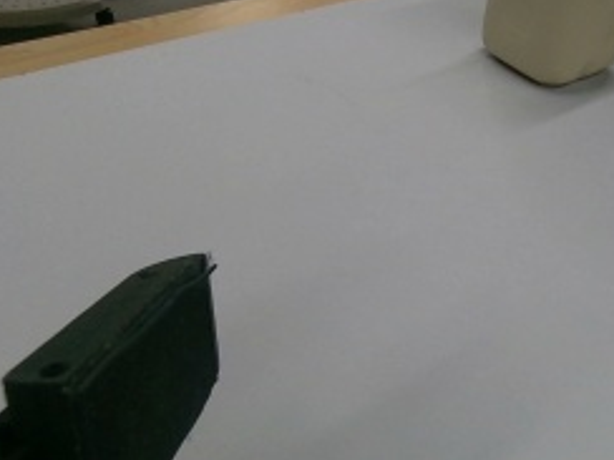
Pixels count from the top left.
Prompt: Check whether the distance from the camera to the spot at pixel (56,448) exceeds 10cm.
Response: No.

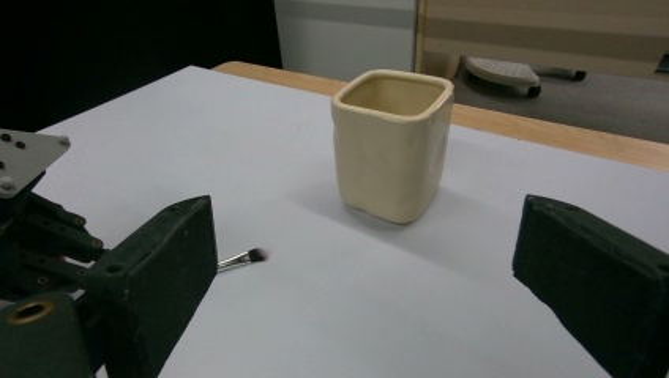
Prompt: Check whether the distance from the camera to the spot at pixel (641,76) exceeds 190cm.
Response: No.

